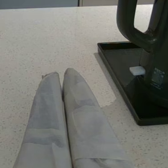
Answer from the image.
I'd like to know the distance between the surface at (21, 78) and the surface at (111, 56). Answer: Approx. 0.197 meters
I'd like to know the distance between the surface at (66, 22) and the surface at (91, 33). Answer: Approx. 0.088 meters
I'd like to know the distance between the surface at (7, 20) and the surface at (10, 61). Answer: Approx. 0.223 meters
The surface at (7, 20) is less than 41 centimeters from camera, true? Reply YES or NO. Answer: NO
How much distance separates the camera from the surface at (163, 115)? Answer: Approx. 0.470 meters
